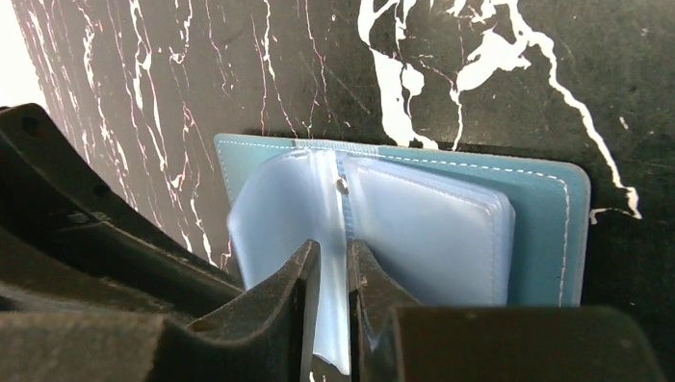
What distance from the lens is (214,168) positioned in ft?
0.746

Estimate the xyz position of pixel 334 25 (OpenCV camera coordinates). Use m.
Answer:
(-0.001, -0.052, 0.133)

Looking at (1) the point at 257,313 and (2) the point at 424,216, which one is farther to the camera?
(2) the point at 424,216

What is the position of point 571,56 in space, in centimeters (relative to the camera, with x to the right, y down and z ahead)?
(4.9, -2.8, 8.5)

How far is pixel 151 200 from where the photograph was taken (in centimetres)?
32.5

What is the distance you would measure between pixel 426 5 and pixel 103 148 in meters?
0.366

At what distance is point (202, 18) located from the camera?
0.631ft

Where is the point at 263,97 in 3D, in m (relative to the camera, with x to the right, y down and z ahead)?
(-0.030, -0.038, 0.173)

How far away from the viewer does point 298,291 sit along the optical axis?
0.100 metres

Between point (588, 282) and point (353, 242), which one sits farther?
point (353, 242)

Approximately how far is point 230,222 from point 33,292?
0.070 metres

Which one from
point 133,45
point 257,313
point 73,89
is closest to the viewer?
point 257,313

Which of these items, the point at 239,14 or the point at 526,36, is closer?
the point at 526,36

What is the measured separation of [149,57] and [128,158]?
11.7cm

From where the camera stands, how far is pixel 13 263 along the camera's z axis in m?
0.128

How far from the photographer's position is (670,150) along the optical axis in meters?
0.077

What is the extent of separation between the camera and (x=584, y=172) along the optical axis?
8.9 cm

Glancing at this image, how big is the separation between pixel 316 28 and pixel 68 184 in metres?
0.105

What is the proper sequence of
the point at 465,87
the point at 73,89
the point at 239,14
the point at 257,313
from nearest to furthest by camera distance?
the point at 257,313 → the point at 465,87 → the point at 239,14 → the point at 73,89

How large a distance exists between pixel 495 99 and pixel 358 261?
0.056 meters

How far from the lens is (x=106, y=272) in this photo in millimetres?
163

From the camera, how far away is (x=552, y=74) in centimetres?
8.9
